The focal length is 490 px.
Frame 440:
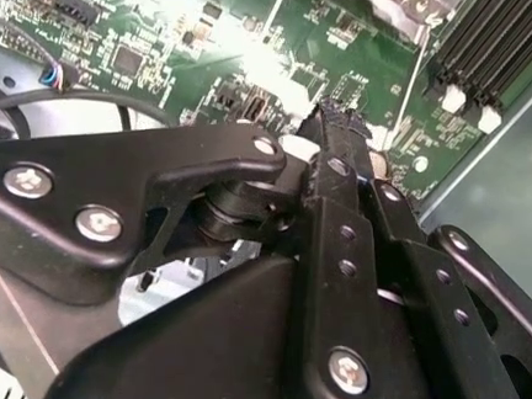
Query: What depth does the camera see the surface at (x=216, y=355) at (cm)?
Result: 6.5 cm.
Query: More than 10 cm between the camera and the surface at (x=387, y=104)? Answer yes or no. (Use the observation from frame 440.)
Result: Yes.
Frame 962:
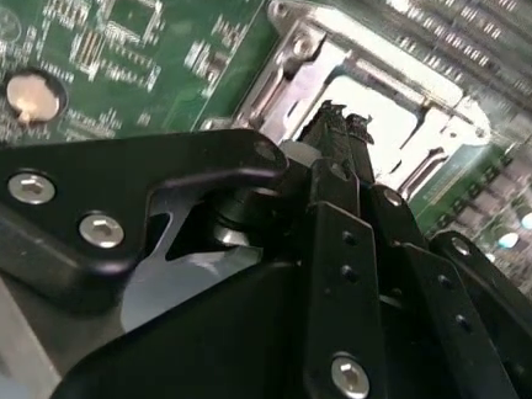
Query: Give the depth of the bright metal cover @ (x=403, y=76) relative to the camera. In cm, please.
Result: 17.7 cm.
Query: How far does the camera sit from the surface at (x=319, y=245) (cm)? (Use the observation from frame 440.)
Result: 8.5 cm.
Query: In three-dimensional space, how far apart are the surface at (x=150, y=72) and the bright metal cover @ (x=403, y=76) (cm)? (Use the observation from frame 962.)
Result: 9.6 cm.
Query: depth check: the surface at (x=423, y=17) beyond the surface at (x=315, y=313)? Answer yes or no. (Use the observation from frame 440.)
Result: Yes.
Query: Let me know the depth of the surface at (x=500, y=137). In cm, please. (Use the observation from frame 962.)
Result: 19.2 cm.
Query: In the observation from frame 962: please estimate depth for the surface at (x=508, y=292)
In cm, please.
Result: 10.5 cm.
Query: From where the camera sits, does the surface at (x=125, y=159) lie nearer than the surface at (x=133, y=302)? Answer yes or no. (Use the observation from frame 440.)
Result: Yes.
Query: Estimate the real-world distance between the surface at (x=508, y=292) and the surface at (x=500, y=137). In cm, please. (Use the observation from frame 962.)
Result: 10.7 cm.
